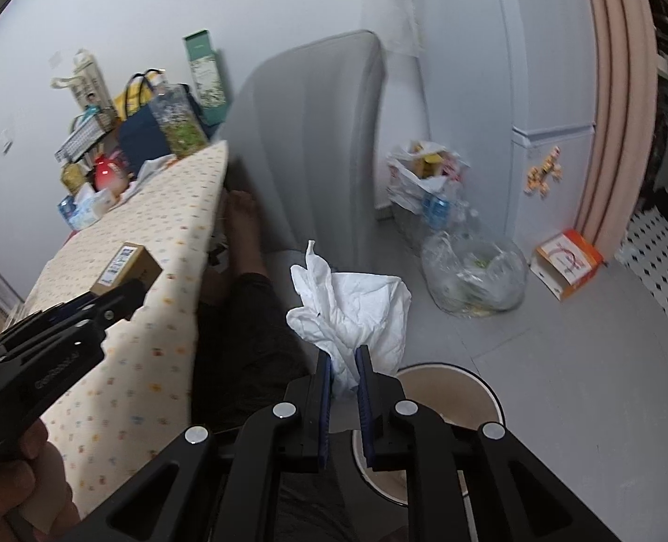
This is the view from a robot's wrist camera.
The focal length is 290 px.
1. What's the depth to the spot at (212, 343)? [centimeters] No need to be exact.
43 cm
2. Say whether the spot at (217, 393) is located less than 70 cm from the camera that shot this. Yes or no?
yes
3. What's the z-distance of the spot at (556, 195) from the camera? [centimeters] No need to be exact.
75 cm
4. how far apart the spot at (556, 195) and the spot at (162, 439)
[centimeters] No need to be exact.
114 cm
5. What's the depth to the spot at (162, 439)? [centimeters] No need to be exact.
16 cm
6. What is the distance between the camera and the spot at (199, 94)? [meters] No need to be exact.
0.74 m
